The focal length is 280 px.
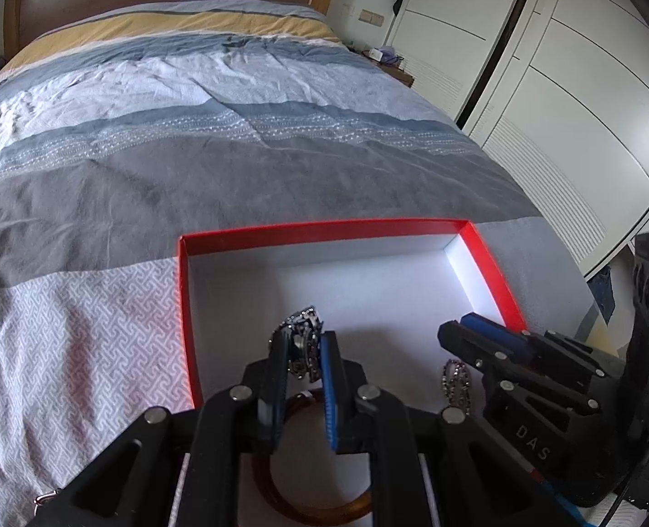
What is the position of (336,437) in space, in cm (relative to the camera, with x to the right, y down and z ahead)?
(0.4, 4.8, 6.7)

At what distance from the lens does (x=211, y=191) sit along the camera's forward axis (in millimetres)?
199

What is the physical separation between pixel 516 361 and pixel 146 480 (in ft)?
0.540

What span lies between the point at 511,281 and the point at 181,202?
308 mm

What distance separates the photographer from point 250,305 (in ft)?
0.495

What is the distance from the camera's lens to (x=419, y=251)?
0.210m

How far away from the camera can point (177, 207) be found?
18.1cm

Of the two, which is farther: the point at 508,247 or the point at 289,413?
the point at 508,247

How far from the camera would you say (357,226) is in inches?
6.43

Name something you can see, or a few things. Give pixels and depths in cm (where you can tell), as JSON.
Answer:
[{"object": "bunched silver chain bracelet", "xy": [304, 323]}, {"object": "silver bead chain", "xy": [456, 380]}, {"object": "amber bangle", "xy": [309, 509]}, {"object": "red box", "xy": [322, 228], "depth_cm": 15.4}]

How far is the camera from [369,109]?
0.420 m

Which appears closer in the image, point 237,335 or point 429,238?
point 237,335

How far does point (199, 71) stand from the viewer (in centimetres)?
37.3

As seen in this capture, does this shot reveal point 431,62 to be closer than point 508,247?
No

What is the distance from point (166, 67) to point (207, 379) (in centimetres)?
55.4

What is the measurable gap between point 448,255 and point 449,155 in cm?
25.3

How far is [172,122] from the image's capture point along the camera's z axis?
252 mm

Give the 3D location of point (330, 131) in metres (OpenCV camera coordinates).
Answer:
(0.009, -0.160, 0.315)
